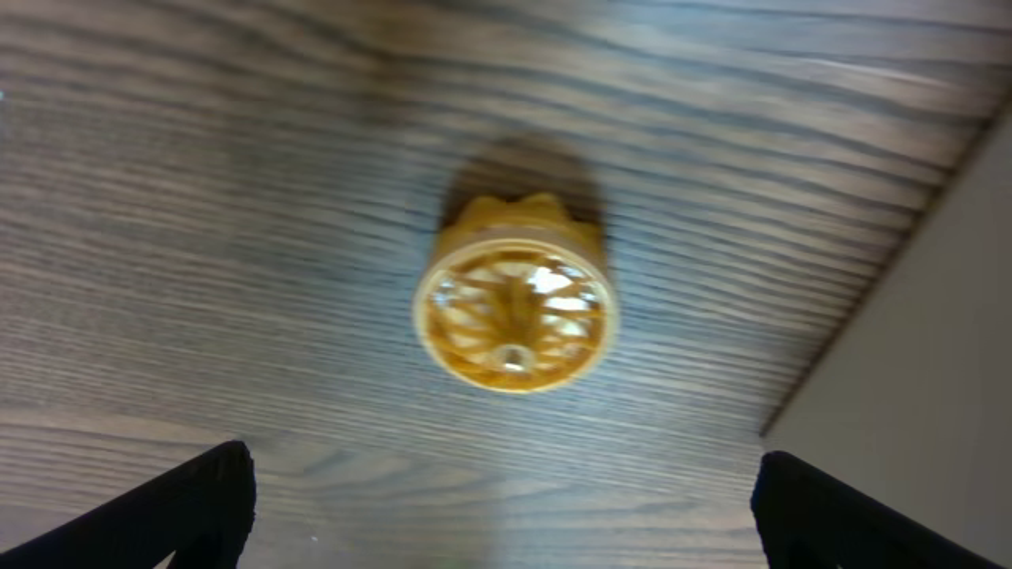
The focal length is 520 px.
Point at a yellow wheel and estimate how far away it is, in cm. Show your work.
Pixel: (514, 299)
Endpoints: (415, 299), (611, 289)
Size in pixels = √((611 - 415)² + (299 - 289)²) = 196 px
True size ≈ 4.7 cm
Distance from the camera = focal length · true size / size in pixels = 520 · 4.7 / 196 = 12.5 cm
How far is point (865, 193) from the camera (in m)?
0.13
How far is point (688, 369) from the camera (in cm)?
16.5
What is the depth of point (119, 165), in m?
0.14
